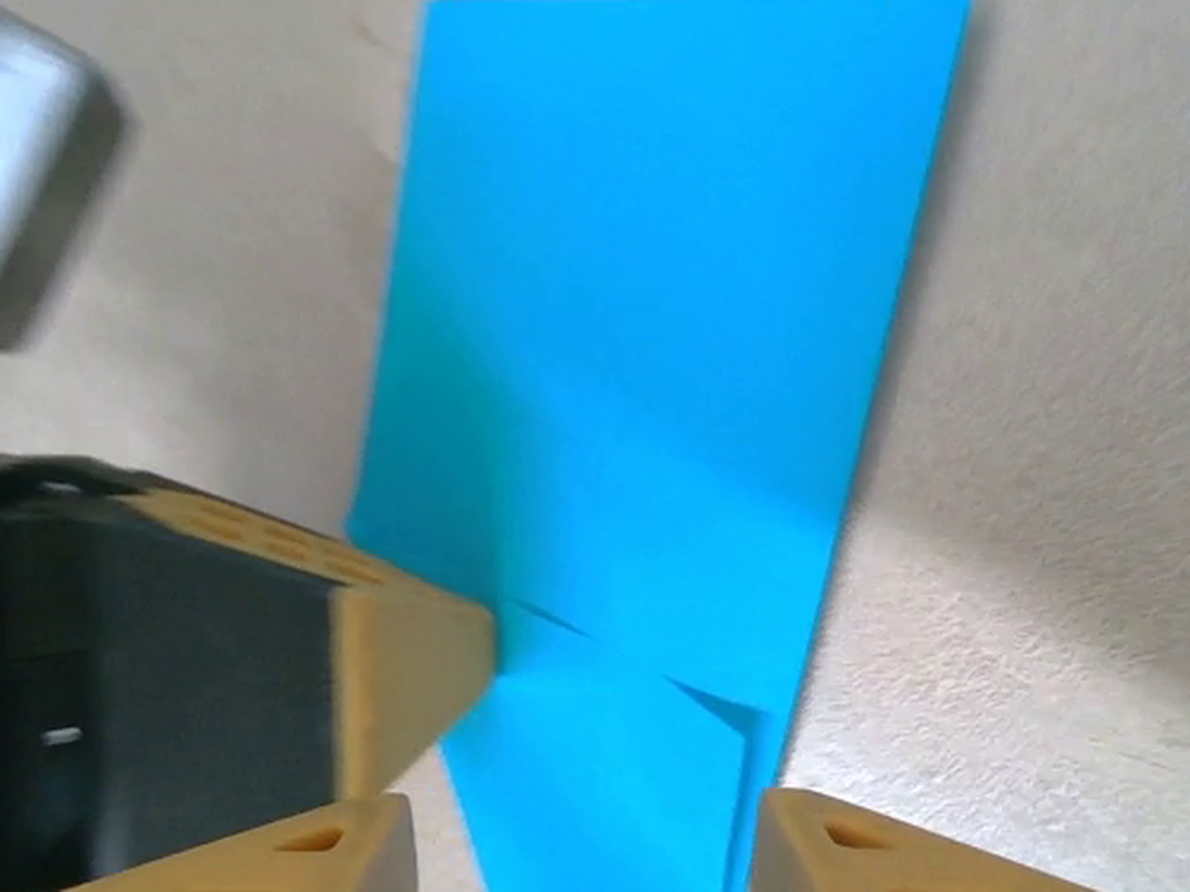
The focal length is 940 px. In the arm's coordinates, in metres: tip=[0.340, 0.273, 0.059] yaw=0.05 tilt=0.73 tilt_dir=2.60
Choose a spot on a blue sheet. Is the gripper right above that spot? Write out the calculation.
Blue sheet: at (662, 193)
Going straight down, the gripper lands at: (802, 706)
Gap right in the image ≈ -0.023 m
Gap up in the image ≈ 0.075 m
Image right, in the arm's axes = (cos(yaw), sin(yaw)) = (cos(0.05), sin(0.05)) = (0.999, 0.050)
Image up, in the arm's axes = (-sin(yaw), cos(yaw)) = (-0.050, 0.999)
Move = gap right × image right + gap up × image up = -0.023 × (0.999, 0.050) + 0.075 × (-0.050, 0.999) = (-0.027, 0.074) m
New position = tip + move = (0.340, 0.273) + (-0.027, 0.074) = (0.313, 0.347) m
Length of the move = √((-0.027)² + 0.074²) = 0.079 m
Lined up (within 0.02 m)? 0.079 ≥ 0.02, so no
